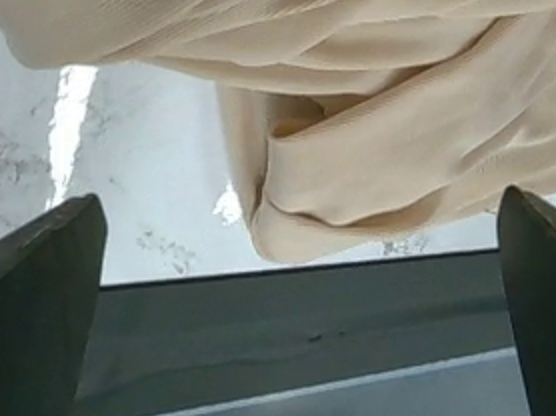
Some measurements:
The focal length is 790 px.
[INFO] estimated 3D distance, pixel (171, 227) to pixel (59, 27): 14.2 cm
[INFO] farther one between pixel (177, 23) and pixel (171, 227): pixel (171, 227)
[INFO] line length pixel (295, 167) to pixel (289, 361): 20.7 cm
